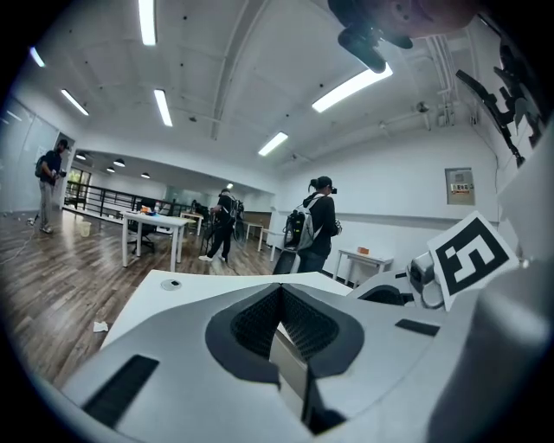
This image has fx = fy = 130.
Work out how far the standing person at pixel (317, 227) is from the camera's viewpoint.
[A] 2.32 m
[B] 1.20 m
[B] 1.20 m

So how far away from us is point (297, 104) in this picture?
[A] 4.26 m
[B] 2.09 m
[C] 8.67 m
[B] 2.09 m

Point (310, 148) and the standing person at pixel (317, 227): distance?
[A] 6.64 m
[B] 2.88 m
[C] 4.38 m
[B] 2.88 m

Guess how far point (286, 99) is from the lens.
[A] 3.30 m
[B] 2.04 m
[B] 2.04 m

Depth of point (194, 134) from the viewer?
[A] 4.74 m
[B] 3.28 m
[B] 3.28 m

Give me the difference in range between point (251, 150) and point (310, 148), the first being farther.
[A] 0.96 m
[B] 0.61 m
[A] 0.96 m

distance camera point (297, 105)
[A] 2.13 m
[B] 3.56 m
[A] 2.13 m

What distance separates point (182, 202) from the camera?
[A] 8.82 m
[B] 4.51 m
[B] 4.51 m

